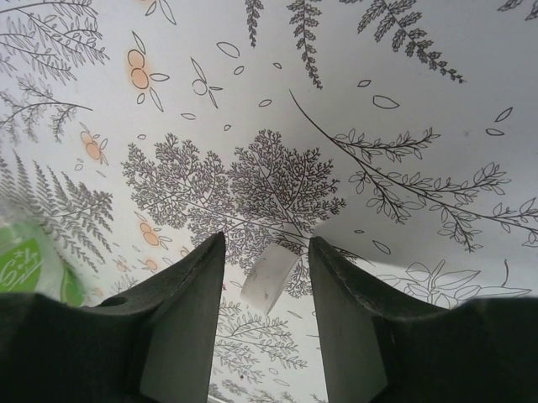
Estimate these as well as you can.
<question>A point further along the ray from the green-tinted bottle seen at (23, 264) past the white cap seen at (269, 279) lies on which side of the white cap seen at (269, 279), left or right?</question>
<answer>Right</answer>
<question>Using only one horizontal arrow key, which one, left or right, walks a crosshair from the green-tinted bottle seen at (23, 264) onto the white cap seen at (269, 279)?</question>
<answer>Right</answer>
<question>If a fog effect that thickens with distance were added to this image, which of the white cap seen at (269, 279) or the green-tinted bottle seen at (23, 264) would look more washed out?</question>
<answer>The green-tinted bottle</answer>
